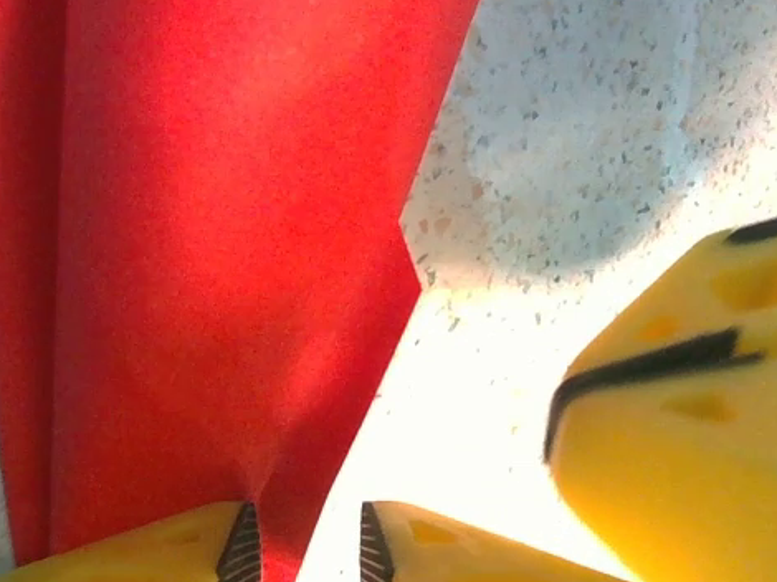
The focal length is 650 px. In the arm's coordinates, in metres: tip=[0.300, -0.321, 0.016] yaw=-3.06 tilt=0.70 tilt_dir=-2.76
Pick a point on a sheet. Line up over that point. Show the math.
Sheet: at (215, 197)
Where the gripper would land: (282, 514)
Offset right in the image ≈ -0.011 m
Offset up in the image ≈ 0.049 m
Image right, in the arm's axes = (cos(yaw), sin(yaw)) = (cos(-3.06), sin(-3.06)) = (-0.997, -0.082)
Image up, in the arm's axes = (-sin(yaw), cos(yaw)) = (0.082, -0.997)
Move = offset right × image right + offset up × image up = -0.011 × (-0.997, -0.082) + 0.049 × (0.082, -0.997) = (0.015, -0.048) m
Goal = tip + move = (0.300, -0.321) + (0.015, -0.048) = (0.315, -0.369) m
Length of the move = √(0.015² + (-0.048)²) = 0.050 m
Lined up before moving (within 0.02 m)? 0.050 ≥ 0.02, so no
